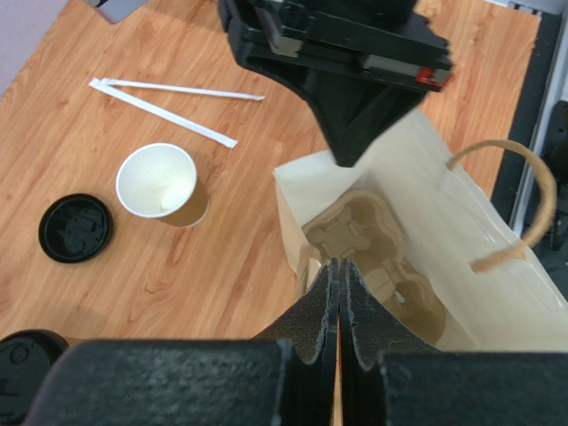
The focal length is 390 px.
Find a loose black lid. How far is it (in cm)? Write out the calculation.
Location: (76, 228)
Opposite edges: (39, 228), (112, 228)
Apparent span = 112 - 39 = 73 px
True span: about 9.1 cm
Depth = focal length * true span / apparent span = 390 * 9.1 / 73 = 48.6 cm
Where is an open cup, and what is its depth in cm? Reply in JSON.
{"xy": [160, 180], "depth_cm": 48.6}
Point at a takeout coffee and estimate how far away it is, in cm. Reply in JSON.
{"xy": [13, 389], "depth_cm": 36.4}
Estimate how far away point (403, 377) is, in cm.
3.2
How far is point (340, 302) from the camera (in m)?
0.10
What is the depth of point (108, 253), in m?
0.50
